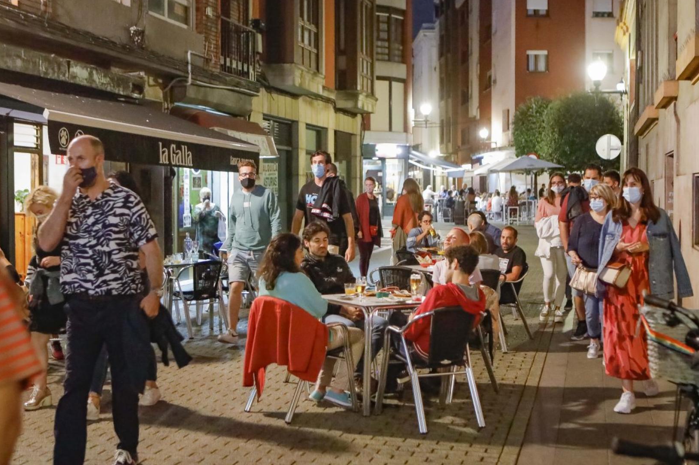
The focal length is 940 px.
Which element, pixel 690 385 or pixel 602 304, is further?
pixel 602 304

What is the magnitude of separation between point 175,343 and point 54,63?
776cm

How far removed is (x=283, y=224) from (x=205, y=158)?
9.50 meters

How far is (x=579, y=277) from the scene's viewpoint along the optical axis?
9139 mm

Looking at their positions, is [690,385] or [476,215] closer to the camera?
[690,385]

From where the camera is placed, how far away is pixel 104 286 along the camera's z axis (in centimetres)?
536

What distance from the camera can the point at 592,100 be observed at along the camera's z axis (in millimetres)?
43247

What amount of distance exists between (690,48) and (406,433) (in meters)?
4.41

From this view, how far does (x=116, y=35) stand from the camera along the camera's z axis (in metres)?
14.8

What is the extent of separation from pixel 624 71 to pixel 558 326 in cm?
2851

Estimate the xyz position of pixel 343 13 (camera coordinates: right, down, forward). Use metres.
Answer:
(-0.19, -6.58, 28.17)

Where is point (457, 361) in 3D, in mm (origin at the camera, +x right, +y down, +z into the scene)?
(808, 964, 7011)

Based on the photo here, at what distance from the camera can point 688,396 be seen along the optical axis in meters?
4.48

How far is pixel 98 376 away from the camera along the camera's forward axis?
723 cm

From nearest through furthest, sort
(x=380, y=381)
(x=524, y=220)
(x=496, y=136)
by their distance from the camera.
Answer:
(x=380, y=381)
(x=524, y=220)
(x=496, y=136)

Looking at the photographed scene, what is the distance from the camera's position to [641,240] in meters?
7.54

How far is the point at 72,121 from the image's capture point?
10975 millimetres

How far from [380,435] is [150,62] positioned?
10.3 m

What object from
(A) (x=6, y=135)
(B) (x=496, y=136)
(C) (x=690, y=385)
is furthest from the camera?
(B) (x=496, y=136)

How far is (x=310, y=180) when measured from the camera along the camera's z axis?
40.4 ft

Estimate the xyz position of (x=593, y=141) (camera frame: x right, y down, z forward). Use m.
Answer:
(11.42, -4.27, 43.65)

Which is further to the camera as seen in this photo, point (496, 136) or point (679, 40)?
point (496, 136)

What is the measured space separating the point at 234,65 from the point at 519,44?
36.1 m
